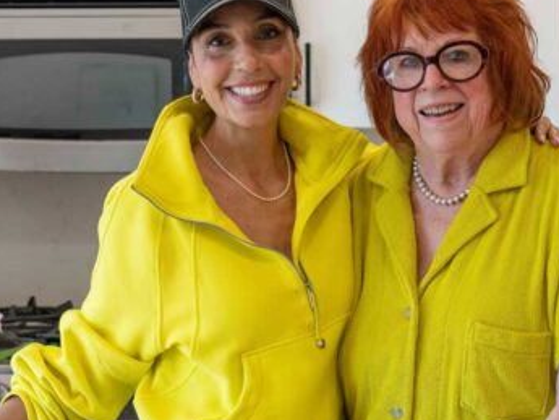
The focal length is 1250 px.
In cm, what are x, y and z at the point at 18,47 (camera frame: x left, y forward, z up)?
(60, 292, 37)

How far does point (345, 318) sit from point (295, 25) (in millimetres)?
410

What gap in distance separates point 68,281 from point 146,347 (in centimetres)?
174

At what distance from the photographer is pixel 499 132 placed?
1665 mm

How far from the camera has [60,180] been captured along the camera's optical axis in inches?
131

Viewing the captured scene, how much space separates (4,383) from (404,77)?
1432 millimetres

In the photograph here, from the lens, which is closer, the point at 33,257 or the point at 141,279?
the point at 141,279

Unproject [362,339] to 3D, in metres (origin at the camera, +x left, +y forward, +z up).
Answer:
(-0.11, 1.63, -0.17)

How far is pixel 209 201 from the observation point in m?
1.62

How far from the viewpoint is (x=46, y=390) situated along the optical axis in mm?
1612

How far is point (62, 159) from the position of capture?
2.95m

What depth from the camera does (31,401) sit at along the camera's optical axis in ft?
5.28

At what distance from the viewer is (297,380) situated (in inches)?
63.3

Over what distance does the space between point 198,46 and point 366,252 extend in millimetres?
357

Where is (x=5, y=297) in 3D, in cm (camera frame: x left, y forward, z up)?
(71, 332, -23)

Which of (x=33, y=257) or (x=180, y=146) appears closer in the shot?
(x=180, y=146)

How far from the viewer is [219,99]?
5.55 feet

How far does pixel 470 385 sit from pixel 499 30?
46cm

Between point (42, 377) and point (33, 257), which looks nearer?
point (42, 377)

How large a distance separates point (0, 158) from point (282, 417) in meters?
1.53

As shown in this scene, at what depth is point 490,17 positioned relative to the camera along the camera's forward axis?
1.59 metres
